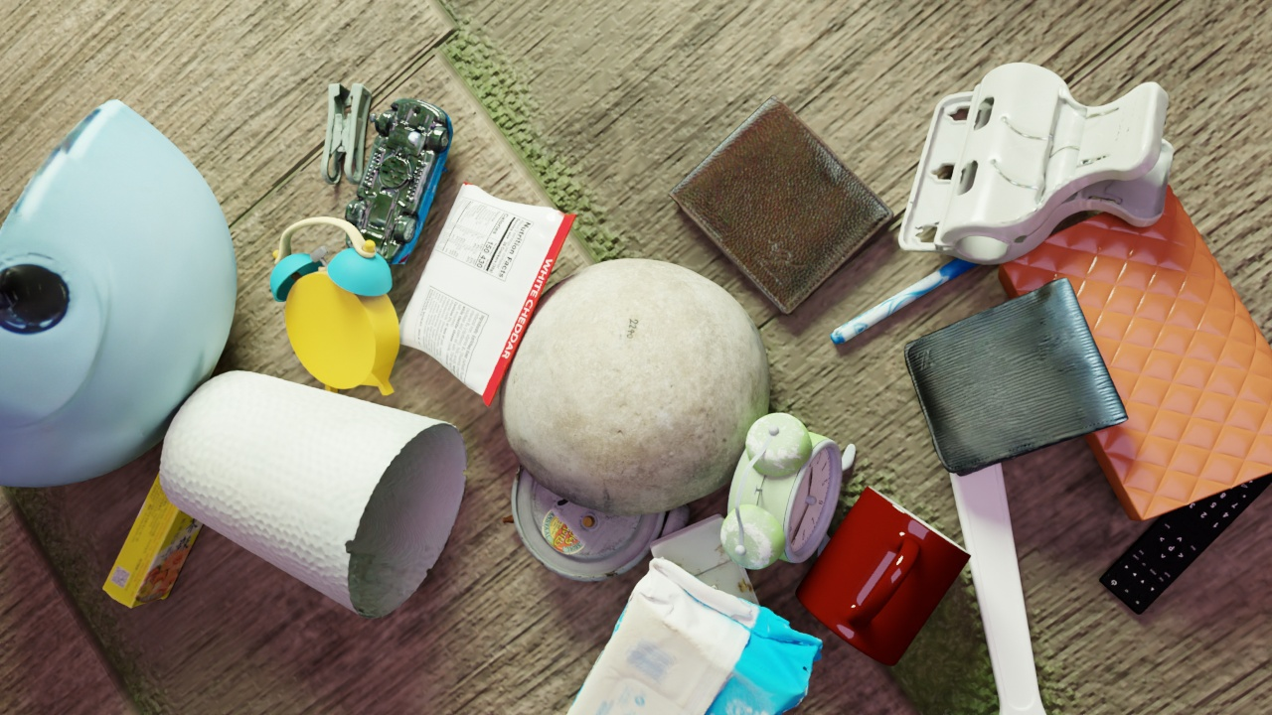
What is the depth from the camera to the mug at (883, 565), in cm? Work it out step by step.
Opposite edges: (922, 520), (841, 638)
Actual size across the view ≈ 8.6 cm
Size in pixels = √((922 − 841)² + (638 − 520)²) = 143 px
Focal length ≈ 910 px
Depth = focal length × actual size / size in pixels = 910 × 8.6 / 143 = 54.7 cm
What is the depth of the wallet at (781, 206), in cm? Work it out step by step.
Opposite edges: (723, 140), (843, 265)
Actual size across the view ≈ 11.6 cm
Size in pixels = √((843 − 723)² + (265 − 140)²) = 173 px
Depth = focal length × actual size / size in pixels = 910 × 11.6 / 173 = 61.0 cm
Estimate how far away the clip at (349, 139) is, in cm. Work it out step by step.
Opposite edges: (357, 83), (349, 182)
Actual size across the view ≈ 7.4 cm
Size in pixels = √((357 − 349)² + (182 − 83)²) = 99 px
Depth = focal length × actual size / size in pixels = 910 × 7.4 / 99 = 68.0 cm
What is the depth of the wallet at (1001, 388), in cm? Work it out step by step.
Opposite edges: (926, 420), (1098, 347)
Actual size across the view ≈ 11.1 cm
Size in pixels = √((1098 − 926)² + (420 − 347)²) = 187 px
Depth = focal length × actual size / size in pixels = 910 × 11.1 / 187 = 54.0 cm
